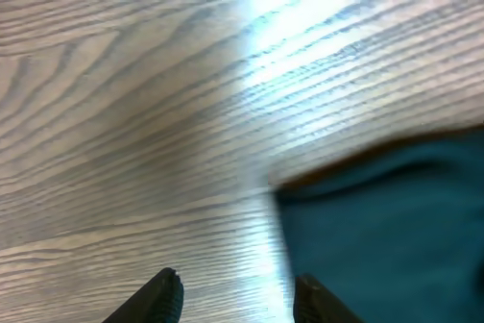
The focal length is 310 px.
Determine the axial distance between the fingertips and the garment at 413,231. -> 123 millimeters.
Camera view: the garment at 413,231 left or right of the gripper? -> Right.
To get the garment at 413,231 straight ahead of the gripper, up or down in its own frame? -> Down.
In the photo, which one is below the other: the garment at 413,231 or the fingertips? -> The fingertips.
